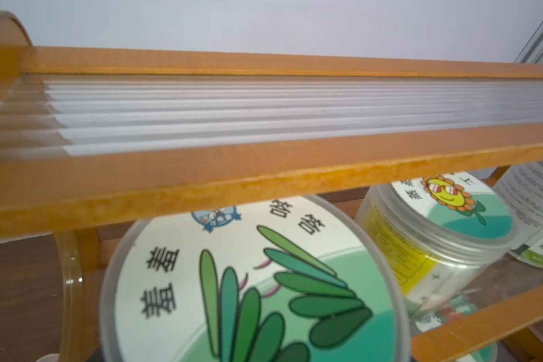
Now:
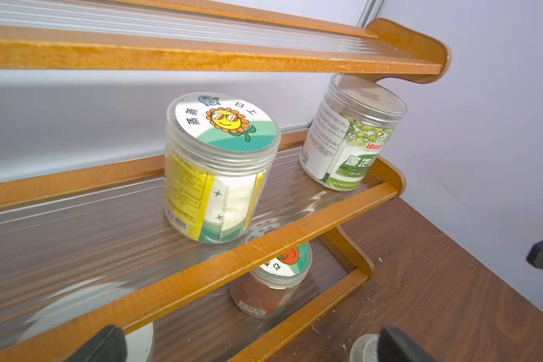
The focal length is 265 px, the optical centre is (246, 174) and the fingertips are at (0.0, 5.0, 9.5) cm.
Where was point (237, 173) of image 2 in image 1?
[468, 262]
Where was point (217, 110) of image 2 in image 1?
[430, 179]
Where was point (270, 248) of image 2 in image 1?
[472, 339]
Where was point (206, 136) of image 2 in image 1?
[436, 216]
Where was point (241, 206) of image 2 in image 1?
[452, 291]
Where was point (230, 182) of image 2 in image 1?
[456, 269]
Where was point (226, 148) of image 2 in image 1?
[462, 233]
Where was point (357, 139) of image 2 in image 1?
out of view
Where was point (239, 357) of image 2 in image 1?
out of view
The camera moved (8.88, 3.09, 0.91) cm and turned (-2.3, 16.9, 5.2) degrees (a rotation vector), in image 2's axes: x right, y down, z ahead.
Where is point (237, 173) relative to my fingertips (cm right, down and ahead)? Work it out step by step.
Match in image 1: (468, 262)
Lens distortion: small
With the camera's turn undone = (468, 262) rotated by (2.3, -16.9, -5.2) degrees = (362, 223)
Shift in x = 362 - 237 = 125 px
Pixels from centre = 362 - 246 = 116 px
Depth = (focal length * move right - pixels from centre * move ahead) / shift = (265 * 8.88 - 116 * 0.91) / 125 = (2353.2 - 105.56) / 125 = 2247.64 / 125 = 18.0 cm
Right of the camera = (x - centre x) * depth / focal length = (237 - 246) * 18.0 / 265 = -0.6 cm
Down from the camera = (y - centre y) * depth / focal length = (173 - 174) * 18.0 / 265 = -0.1 cm
Offset = (right, down, depth) - fingertips = (-0.6, -0.1, 18.0) - (0.0, 5.0, 9.5) = (-0.6, -5.1, 8.5) cm
Between the fingers? no
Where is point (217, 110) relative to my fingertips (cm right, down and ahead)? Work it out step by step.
Match in image 1: (430, 179)
Lens distortion: small
With the camera's turn undone = (430, 179) rotated by (2.3, -16.9, -5.2) degrees = (331, 157)
Shift in x = 331 - 217 = 114 px
Pixels from centre = 331 - 246 = 85 px
Depth = (focal length * move right - pixels from centre * move ahead) / shift = (265 * 8.88 - 85 * 0.91) / 114 = (2353.2 - 77.35) / 114 = 2275.85 / 114 = 20.0 cm
Right of the camera ≈ -2.2 cm
Down from the camera ≈ -4.5 cm
Offset = (right, down, depth) - fingertips = (-2.2, -4.5, 20.0) - (0.0, 5.0, 9.5) = (-2.2, -9.5, 10.5) cm
Between the fingers? no
